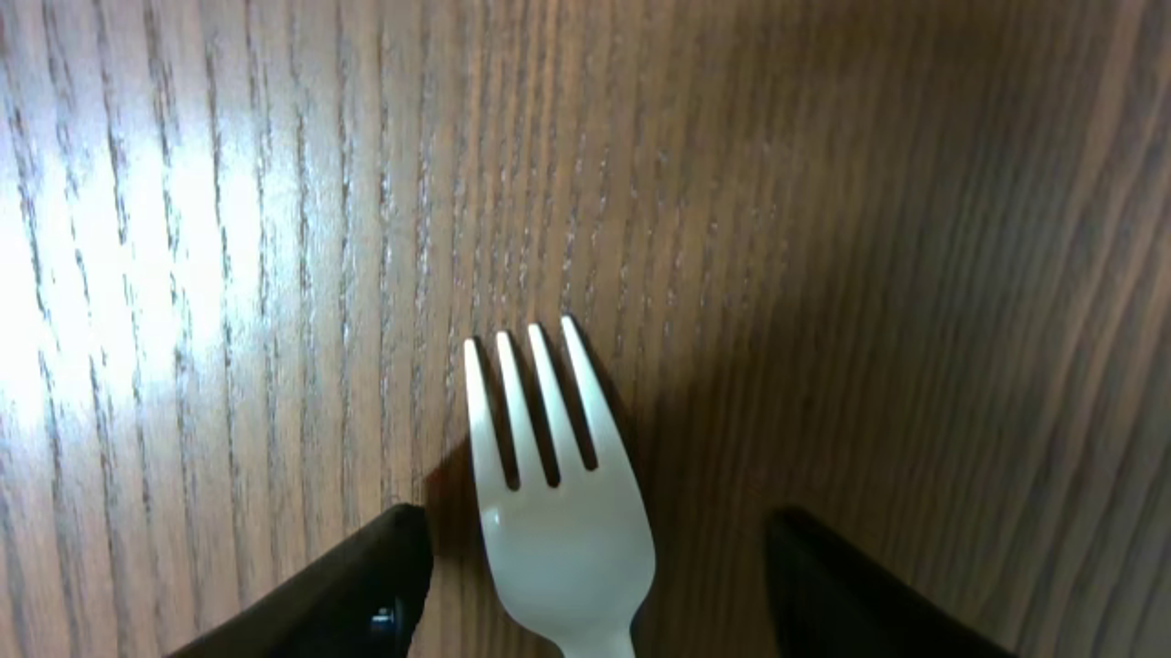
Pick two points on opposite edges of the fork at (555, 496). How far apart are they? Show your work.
Actual size ≈ 2.6 cm
Edges: (481, 515), (633, 477)
Apparent size = √((633 − 481)² + (515 − 477)²) = 157 px
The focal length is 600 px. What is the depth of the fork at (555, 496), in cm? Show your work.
Distance from the camera = focal length × actual size ÷ apparent size = 600 × 2.6 ÷ 157 = 9.9 cm
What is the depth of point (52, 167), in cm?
8.0
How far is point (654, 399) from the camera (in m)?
0.101
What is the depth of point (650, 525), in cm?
10.7
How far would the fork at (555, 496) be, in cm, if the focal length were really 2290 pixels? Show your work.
Distance from the camera = focal length × actual size ÷ apparent size = 2290 × 2.6 ÷ 157 = 37.9 cm
